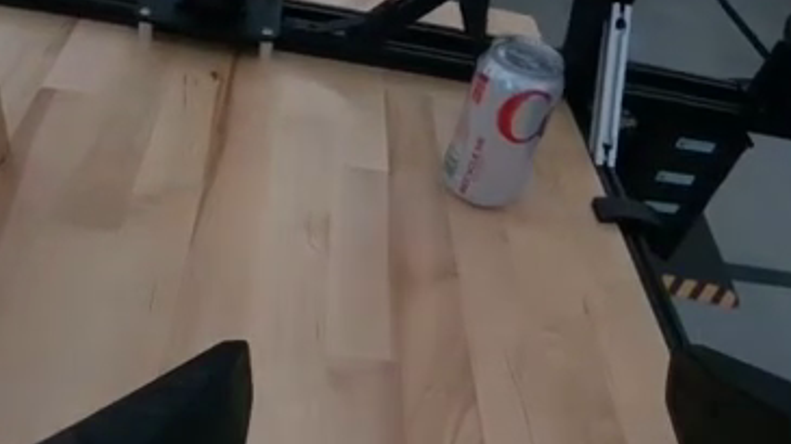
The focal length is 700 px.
How long is it, the can at (521,70)? Reply in plain English. It's 13.1 cm long.
the can at (521,70), width
Reply in plain English. Probably around 6.1 cm.
Compute the depth of the can at (521,70) in camera coordinates. Reply in plain English. That's 49.1 cm.
